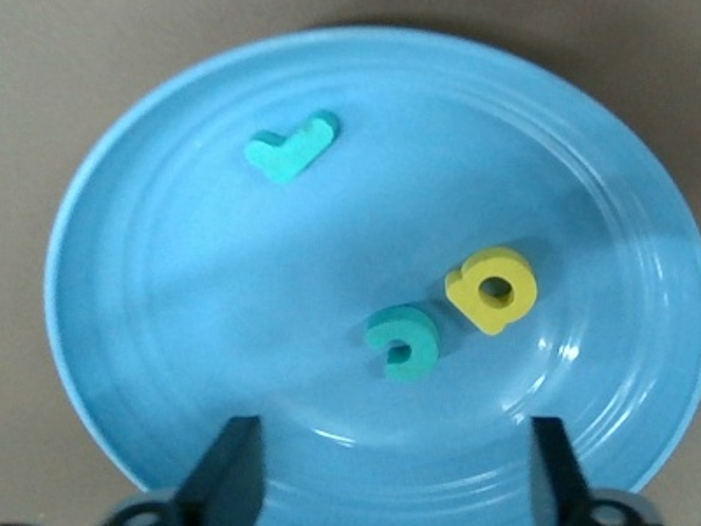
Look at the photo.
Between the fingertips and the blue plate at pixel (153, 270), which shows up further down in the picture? the fingertips
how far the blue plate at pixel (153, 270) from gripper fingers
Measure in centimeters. 9.6 centimeters
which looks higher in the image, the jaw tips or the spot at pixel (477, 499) the jaw tips
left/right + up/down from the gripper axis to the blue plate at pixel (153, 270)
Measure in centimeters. left: 7.7 centimeters, up: 3.4 centimeters
